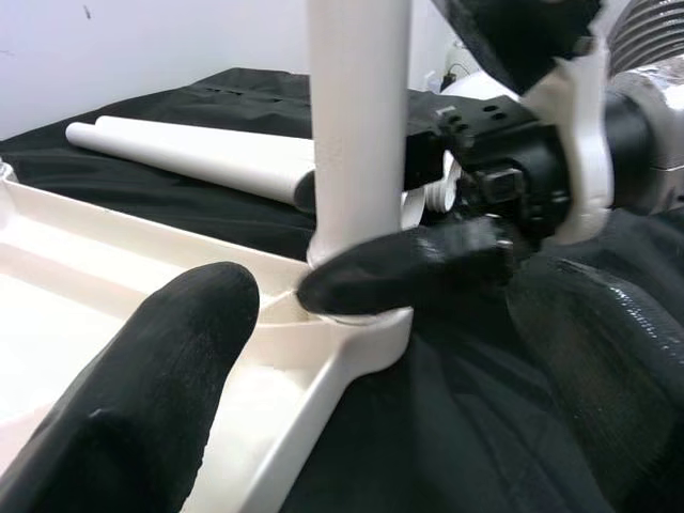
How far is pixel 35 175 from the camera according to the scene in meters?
0.338

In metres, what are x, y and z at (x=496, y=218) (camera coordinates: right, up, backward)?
(0.047, 0.012, -0.139)

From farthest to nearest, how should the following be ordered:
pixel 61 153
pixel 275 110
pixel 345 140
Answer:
pixel 275 110 > pixel 61 153 > pixel 345 140

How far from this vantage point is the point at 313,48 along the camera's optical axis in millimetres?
149

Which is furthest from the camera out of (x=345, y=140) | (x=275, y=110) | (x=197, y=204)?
(x=275, y=110)

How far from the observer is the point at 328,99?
0.501ft

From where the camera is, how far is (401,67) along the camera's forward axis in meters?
0.149

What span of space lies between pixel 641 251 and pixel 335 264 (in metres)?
0.221

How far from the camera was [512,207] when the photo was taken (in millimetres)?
158

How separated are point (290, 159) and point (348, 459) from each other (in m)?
0.215

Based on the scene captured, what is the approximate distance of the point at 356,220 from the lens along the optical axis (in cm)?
17.4

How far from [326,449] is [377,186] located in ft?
0.344

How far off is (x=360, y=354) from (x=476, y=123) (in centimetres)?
10.4

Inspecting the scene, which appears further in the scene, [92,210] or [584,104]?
[92,210]

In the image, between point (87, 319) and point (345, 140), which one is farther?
point (87, 319)

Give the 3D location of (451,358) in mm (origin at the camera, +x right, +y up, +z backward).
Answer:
(48, -50, -203)

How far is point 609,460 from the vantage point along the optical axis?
6.6 centimetres

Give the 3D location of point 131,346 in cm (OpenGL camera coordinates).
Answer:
(-3.3, -1.4, -6.3)

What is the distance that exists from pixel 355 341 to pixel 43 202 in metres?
0.226

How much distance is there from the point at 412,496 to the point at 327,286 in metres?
0.085

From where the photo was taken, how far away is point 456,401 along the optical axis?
0.608 ft

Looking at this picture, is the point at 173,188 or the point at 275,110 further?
the point at 275,110

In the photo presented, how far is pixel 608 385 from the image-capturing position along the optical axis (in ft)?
0.219
